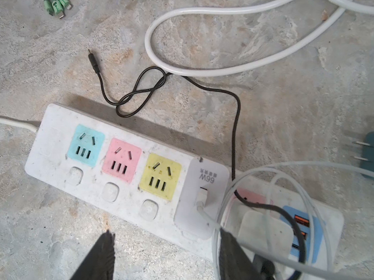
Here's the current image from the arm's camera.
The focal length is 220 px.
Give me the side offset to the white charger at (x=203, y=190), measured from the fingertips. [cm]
2.8 cm to the right
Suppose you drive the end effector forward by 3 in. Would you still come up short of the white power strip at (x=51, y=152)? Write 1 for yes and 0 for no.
1
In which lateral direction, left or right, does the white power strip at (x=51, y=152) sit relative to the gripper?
Left
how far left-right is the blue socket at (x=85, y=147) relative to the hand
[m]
0.080 m to the left
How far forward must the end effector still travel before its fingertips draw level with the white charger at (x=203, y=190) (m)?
0.056 m
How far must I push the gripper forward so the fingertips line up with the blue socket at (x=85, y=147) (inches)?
5.3 in
